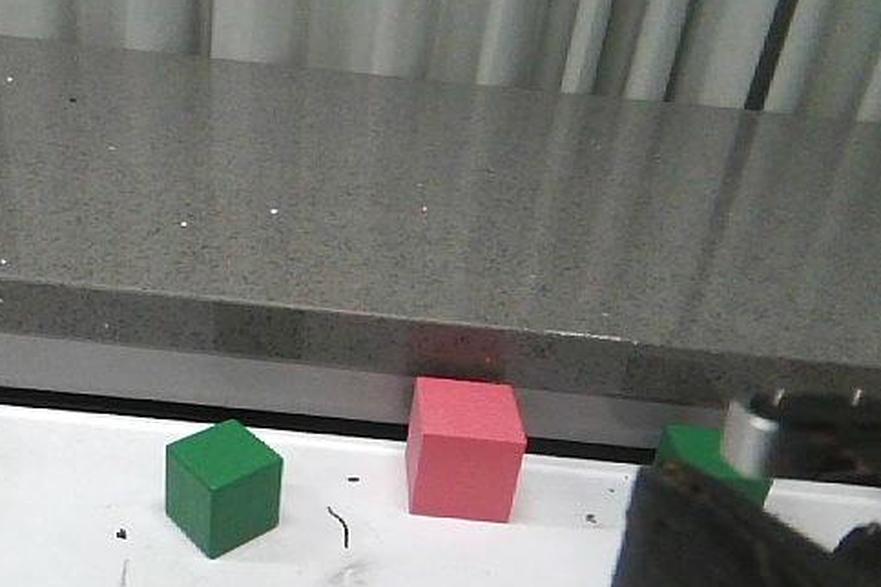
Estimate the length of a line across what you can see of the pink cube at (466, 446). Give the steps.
Real size ≈ 8.1 cm
Endpoints: (460, 516), (472, 382)
Apparent size = sqrt((472 - 460)^2 + (516 - 382)^2) = 135 px
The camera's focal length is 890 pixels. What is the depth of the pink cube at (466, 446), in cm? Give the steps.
Depth = focal length * real size / apparent size = 890 * 8.1 / 135 = 53.4 cm
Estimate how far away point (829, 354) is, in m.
0.558
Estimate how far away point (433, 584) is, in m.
0.487
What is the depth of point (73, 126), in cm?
82.5
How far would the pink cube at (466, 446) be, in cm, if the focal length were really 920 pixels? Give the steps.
Depth = focal length * real size / apparent size = 920 * 8.1 / 135 = 55.2 cm
